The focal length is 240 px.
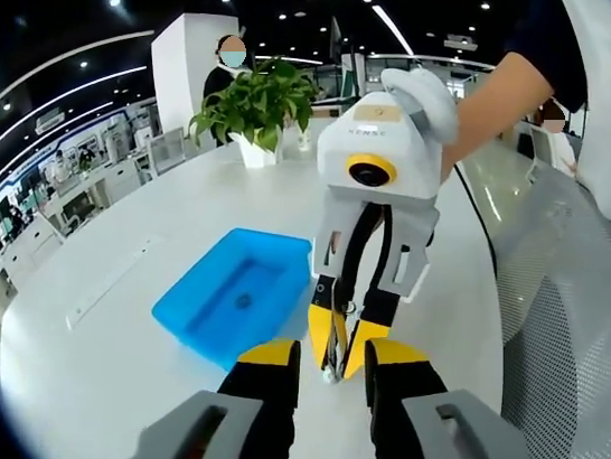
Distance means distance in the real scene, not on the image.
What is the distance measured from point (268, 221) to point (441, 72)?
633.8cm

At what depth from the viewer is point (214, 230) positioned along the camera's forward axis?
1.410 feet

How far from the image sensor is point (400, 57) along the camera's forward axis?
4.400 metres

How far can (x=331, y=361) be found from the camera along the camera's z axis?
0.144m

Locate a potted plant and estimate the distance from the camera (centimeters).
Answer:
[255,109], 56.5 centimeters

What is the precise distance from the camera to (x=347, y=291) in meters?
0.161

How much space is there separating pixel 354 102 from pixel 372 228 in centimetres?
194.6

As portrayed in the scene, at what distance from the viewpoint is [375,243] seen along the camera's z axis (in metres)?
0.332

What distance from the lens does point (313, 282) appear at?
0.940ft

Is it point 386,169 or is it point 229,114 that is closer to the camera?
point 386,169

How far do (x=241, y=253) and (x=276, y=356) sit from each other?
0.811ft

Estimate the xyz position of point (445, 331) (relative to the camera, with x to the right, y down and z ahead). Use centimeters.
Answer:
(14.0, 10.5, 19.2)

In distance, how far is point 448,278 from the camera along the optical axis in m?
0.251

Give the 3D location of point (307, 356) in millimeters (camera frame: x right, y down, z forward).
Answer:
(-1, 121, 202)

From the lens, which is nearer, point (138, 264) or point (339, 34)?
point (138, 264)

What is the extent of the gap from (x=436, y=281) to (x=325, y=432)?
0.695 feet

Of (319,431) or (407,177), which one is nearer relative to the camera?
(407,177)

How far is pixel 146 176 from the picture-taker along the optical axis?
216.9 cm

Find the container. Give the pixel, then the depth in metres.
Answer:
(237, 300), 0.272 metres
